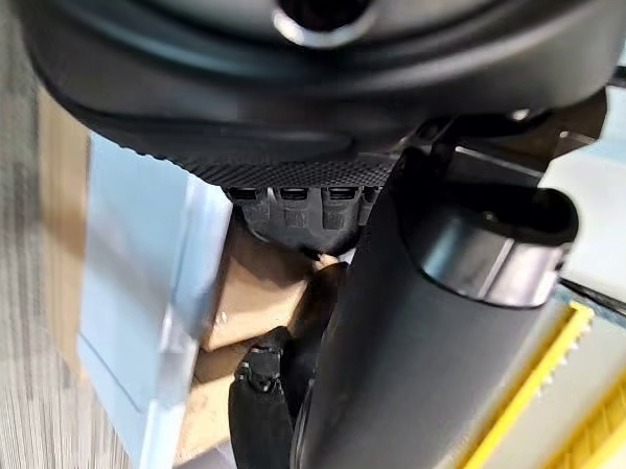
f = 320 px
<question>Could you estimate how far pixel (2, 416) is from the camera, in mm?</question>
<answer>That's 674 mm.</answer>
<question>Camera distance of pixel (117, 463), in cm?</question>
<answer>Pixel (117, 463) sits about 100.7 cm away.</answer>
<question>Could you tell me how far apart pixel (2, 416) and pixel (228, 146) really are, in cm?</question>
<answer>roughly 99.0 cm</answer>
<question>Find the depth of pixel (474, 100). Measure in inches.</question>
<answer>About 1.8 in.</answer>
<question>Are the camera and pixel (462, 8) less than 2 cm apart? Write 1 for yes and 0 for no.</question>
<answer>0</answer>
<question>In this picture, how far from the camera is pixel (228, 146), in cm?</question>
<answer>The camera is 6.2 cm from pixel (228, 146).</answer>
